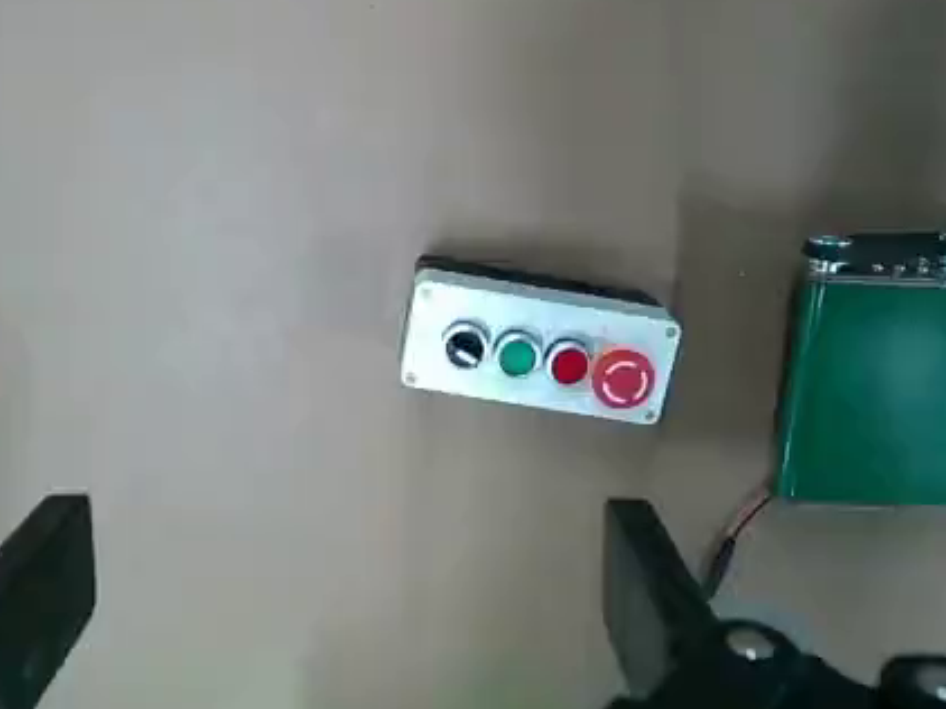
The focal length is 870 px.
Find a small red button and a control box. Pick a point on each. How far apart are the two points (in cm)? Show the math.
Small red button: at (624, 380), depth ≈ 54.3 cm
Control box: at (494, 335), depth ≈ 55.2 cm
Gap across the image ≈ 8.5 cm
Depth gap = 55.2 - 54.3 = 0.9 cm
Straight-line distance = √(gap across the image² + depth gap²) = √(8.5² + 0.9²) = 8.5 cm
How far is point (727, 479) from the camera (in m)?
0.643
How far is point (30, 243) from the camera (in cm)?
60.5
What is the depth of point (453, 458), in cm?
64.1
